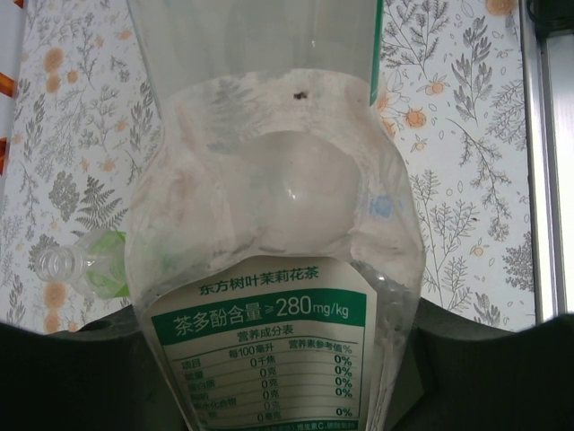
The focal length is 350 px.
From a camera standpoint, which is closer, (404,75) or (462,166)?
(462,166)

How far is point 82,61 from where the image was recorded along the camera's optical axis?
0.53 meters

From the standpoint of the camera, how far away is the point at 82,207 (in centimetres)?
49.0

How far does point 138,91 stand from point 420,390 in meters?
0.52

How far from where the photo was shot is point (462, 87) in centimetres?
35.5

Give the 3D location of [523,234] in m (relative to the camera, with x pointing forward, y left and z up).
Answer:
(0.323, -0.223, -0.017)

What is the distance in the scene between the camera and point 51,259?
0.29 m

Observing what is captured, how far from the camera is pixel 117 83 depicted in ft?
1.64

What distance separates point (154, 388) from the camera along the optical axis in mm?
71

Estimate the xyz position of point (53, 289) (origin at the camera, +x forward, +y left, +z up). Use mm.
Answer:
(489, 323, -103)

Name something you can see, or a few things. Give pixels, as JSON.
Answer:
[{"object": "taller clear bottle", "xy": [270, 206]}]

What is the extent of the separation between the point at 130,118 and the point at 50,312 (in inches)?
11.50

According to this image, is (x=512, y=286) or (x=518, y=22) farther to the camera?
(x=518, y=22)

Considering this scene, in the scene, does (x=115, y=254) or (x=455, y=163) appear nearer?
(x=115, y=254)

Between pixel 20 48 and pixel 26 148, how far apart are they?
0.20m

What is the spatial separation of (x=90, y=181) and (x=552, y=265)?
21.79 inches

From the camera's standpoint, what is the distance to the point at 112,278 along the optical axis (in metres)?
0.32

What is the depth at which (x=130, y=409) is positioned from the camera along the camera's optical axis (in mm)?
65
